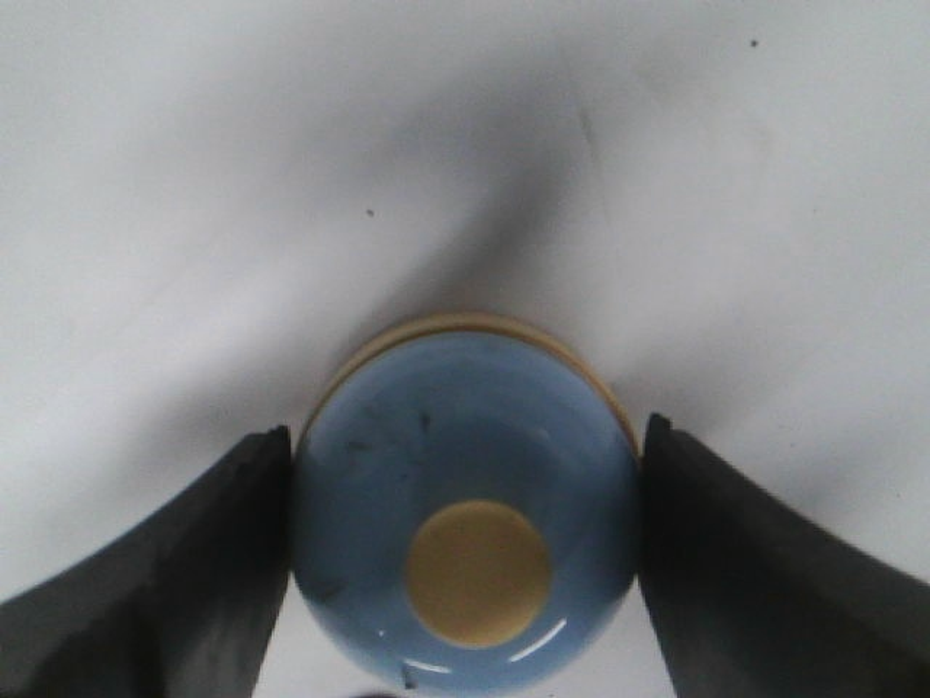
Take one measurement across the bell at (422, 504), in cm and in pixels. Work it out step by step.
Real size: about 5.2 cm
Edges: (292, 504), (638, 504)
Apparent size = 638 - 292 = 346 px
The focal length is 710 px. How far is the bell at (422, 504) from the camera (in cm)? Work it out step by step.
Distance from the camera = focal length * real size / apparent size = 710 * 5.2 / 346 = 10.7 cm
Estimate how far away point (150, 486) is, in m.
0.134
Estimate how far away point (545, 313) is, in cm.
13.8
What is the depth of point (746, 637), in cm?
8.4
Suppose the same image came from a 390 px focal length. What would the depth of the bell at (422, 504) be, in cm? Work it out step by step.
Distance from the camera = focal length * real size / apparent size = 390 * 5.2 / 346 = 5.9 cm
